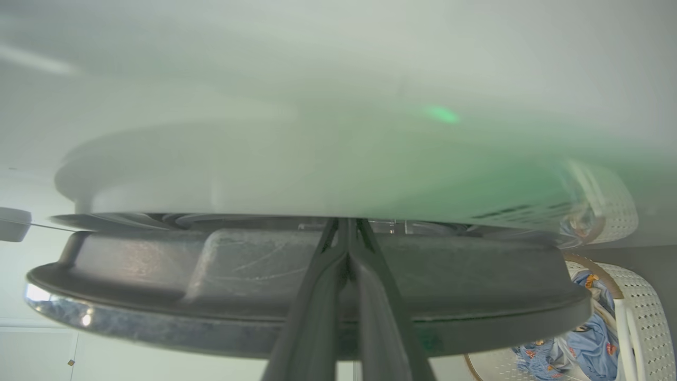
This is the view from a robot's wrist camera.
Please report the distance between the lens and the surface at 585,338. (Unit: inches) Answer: 12.7
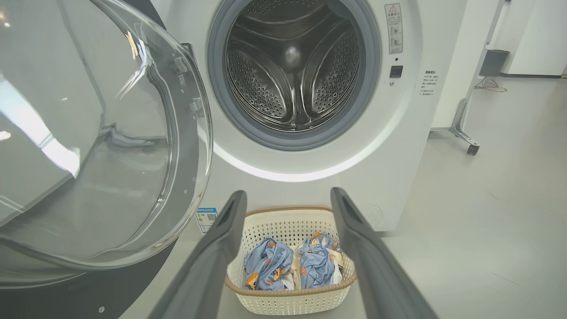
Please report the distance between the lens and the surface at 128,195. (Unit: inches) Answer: 9.6
